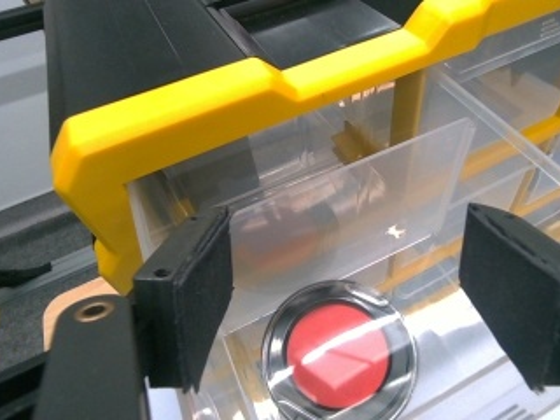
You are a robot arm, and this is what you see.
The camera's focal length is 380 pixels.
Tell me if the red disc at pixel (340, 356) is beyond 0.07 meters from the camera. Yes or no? yes
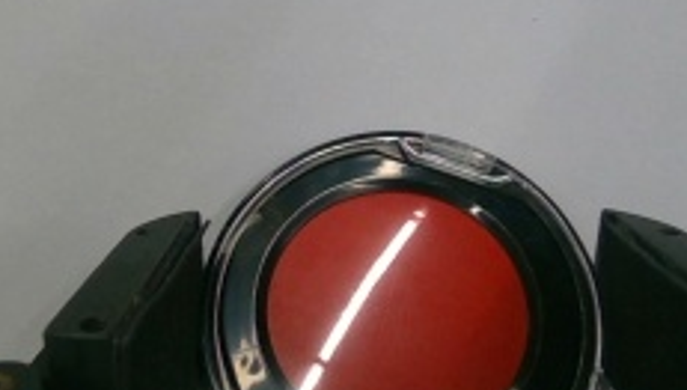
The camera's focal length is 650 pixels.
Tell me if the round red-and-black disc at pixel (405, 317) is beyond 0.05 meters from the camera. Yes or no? yes
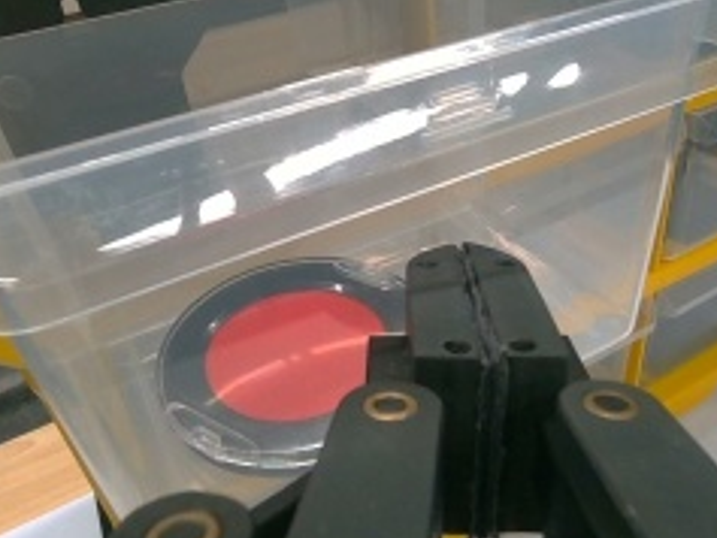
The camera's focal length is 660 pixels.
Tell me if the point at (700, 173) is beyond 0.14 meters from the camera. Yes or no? yes
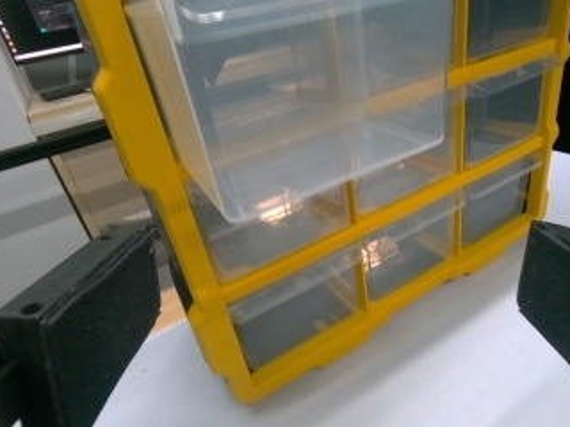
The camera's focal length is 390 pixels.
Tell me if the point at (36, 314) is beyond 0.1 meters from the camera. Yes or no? no
